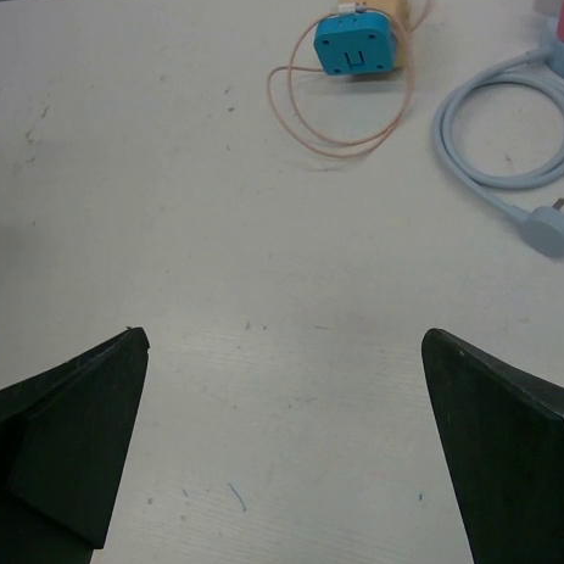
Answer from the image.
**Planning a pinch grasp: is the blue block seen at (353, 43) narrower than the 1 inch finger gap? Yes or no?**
No.

